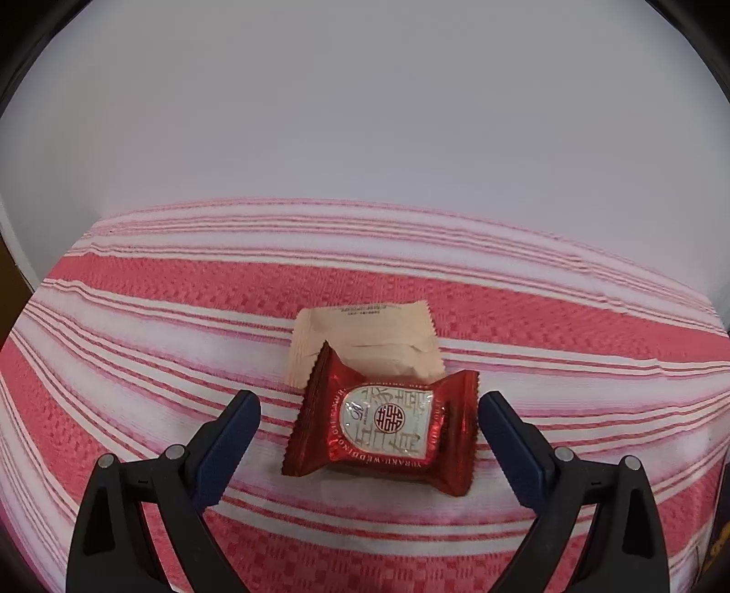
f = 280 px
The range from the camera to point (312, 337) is 13.2 centimeters.
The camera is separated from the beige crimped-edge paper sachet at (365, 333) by 12.8 centimeters.
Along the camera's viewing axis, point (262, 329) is 14.1 centimeters out.
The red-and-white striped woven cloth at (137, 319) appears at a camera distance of 14.3 centimeters.
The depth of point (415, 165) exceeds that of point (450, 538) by 16.3 centimeters.
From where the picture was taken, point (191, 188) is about 28.6 centimeters away.
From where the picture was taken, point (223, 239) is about 20.0 centimeters away.
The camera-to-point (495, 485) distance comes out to 8.8 centimeters.
